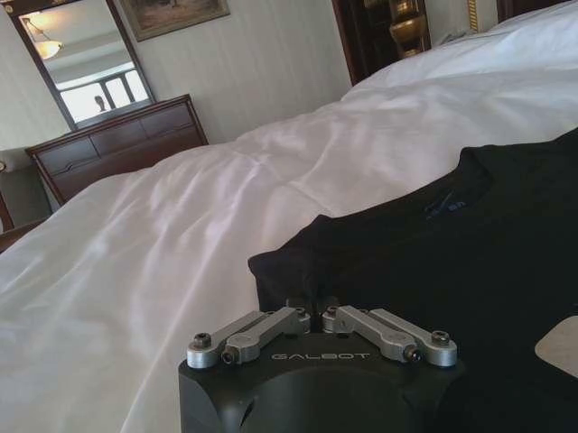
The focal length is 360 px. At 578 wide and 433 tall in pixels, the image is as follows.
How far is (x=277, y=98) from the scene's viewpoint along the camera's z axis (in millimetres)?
3341

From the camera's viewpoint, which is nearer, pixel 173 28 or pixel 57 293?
pixel 57 293

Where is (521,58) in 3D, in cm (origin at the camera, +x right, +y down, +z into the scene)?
(53.2, -37.6, 81.3)

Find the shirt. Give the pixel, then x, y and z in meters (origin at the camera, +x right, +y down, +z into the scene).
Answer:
[452, 253], at (0.106, 0.022, 0.234)

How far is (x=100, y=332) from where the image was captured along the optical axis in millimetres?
294

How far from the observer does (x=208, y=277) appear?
1.001 ft

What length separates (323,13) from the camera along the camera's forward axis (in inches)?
128.70

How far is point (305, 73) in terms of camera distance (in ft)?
11.034

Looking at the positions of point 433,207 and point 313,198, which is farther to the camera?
point 313,198

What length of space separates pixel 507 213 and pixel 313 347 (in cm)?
19.9

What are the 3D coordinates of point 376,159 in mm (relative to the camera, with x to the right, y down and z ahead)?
(115, -83, 478)

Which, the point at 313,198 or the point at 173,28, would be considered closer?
the point at 313,198

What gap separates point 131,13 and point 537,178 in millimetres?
3296

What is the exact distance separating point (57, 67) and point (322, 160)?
3.004m

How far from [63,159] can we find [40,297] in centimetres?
253.4

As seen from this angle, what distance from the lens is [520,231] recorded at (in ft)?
0.765

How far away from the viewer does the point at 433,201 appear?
1.005ft

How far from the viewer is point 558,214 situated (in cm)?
23.8
